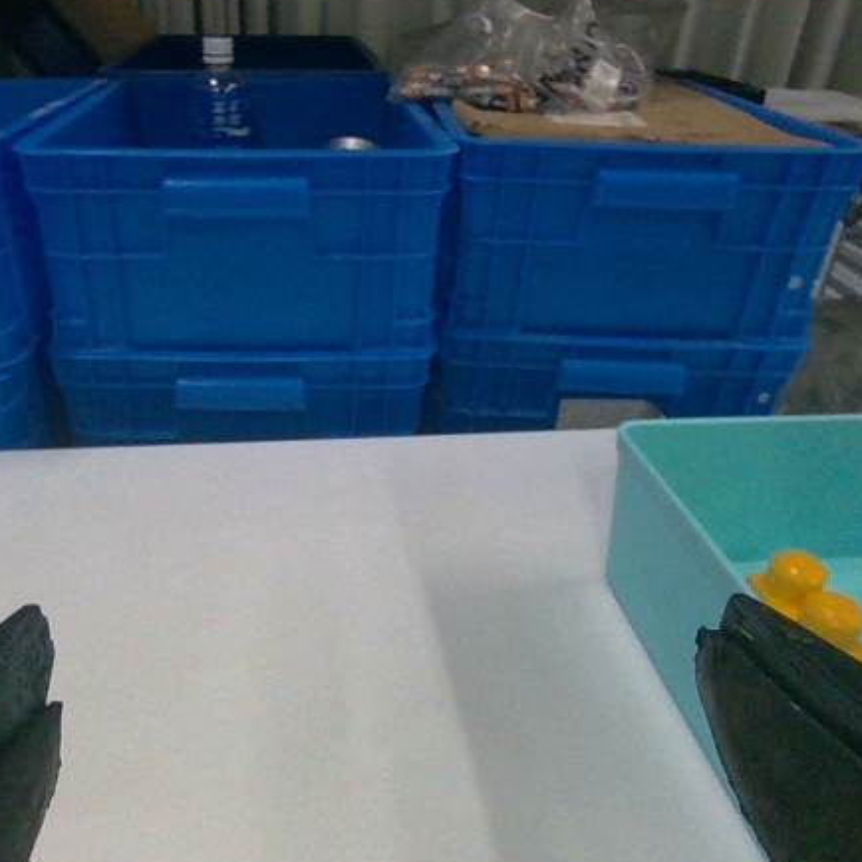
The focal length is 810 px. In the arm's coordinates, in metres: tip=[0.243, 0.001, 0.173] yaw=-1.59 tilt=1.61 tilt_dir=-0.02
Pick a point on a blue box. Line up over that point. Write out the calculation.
Blue box: at (656, 574)
Where the gripper would land: below the image
Gap right in the image ≈ 0.165 m
Gap up in the image ≈ 0.244 m
Image right, in the arm's axes = (cos(yaw), sin(yaw)) = (cos(-1.59), sin(-1.59)) = (-0.019, -1.000)
Image up, in the arm's axes = (-sin(yaw), cos(yaw)) = (1.000, -0.019)
Move = gap right × image right + gap up × image up = 0.165 × (-0.019, -1.000) + 0.244 × (1.000, -0.019) = (0.241, -0.170) m
Goal = tip + move = (0.243, 0.001) + (0.241, -0.170) = (0.484, -0.169) m
Distance to move = √(0.241² + (-0.170)²) = 0.295 m
Already lined up (within 0.02 m)? 0.295 ≥ 0.02, so no
